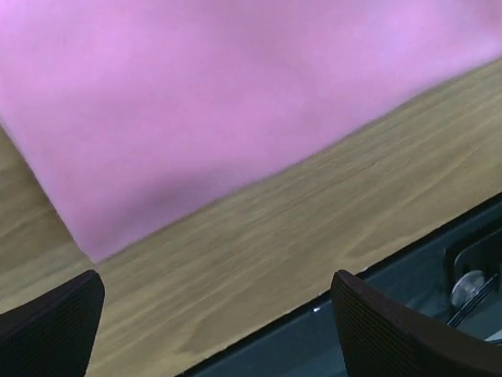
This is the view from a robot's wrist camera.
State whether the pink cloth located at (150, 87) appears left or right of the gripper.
Left
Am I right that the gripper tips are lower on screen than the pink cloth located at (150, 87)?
Yes
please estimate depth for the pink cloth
About 15.4 centimetres
